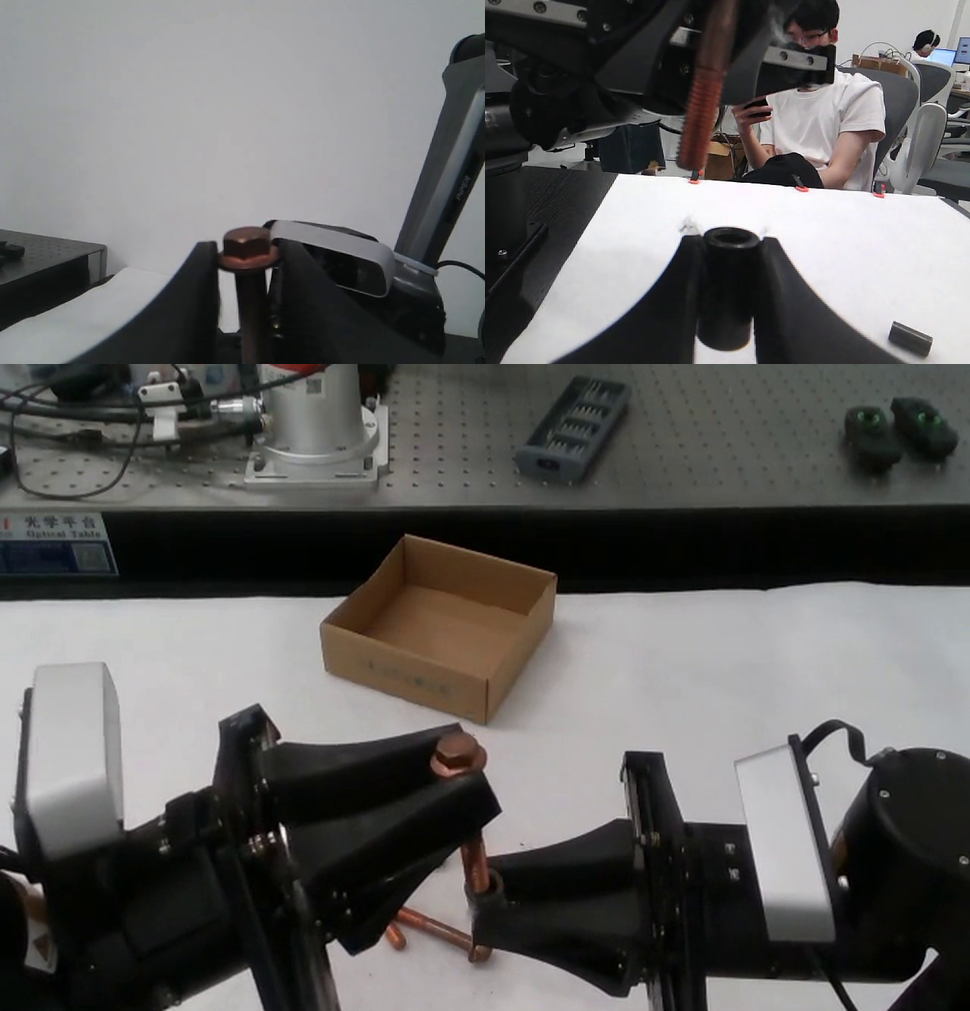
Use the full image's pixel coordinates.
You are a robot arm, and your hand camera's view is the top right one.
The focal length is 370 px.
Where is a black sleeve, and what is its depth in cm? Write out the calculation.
Pixel: (910, 338)
Edge pixels: (905, 350), (914, 329)
Apparent size = √((914 - 905)² + (350 - 329)²) = 23 px
Physical size ≈ 2.0 cm
Depth = focal length · physical size / apparent size = 370 · 2.0 / 23 = 32.2 cm
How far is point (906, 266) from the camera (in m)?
0.458
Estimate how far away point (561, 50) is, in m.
0.149
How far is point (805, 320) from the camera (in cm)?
7.4
